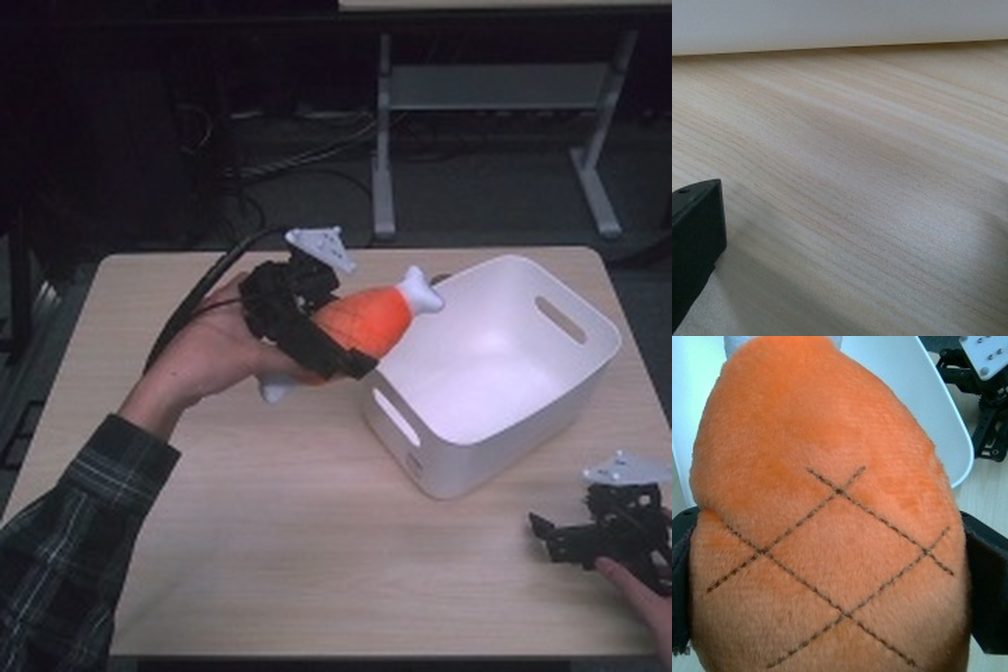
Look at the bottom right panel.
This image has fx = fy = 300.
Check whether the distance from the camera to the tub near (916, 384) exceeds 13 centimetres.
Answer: yep
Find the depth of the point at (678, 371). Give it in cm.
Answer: It's roughly 23.7 centimetres from the lens.
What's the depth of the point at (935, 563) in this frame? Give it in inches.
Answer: Approximately 2.8 inches.
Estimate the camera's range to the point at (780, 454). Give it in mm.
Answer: Around 67 millimetres.
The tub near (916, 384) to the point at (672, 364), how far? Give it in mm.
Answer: About 195 millimetres.
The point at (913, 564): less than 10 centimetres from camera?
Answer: yep
